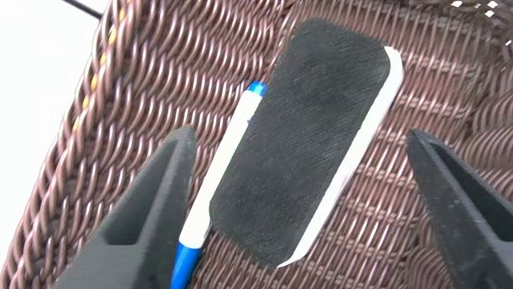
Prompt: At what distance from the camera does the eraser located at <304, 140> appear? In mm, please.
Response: 175

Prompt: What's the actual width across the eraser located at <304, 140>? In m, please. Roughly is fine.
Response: 0.06

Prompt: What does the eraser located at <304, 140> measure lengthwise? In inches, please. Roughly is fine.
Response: 5

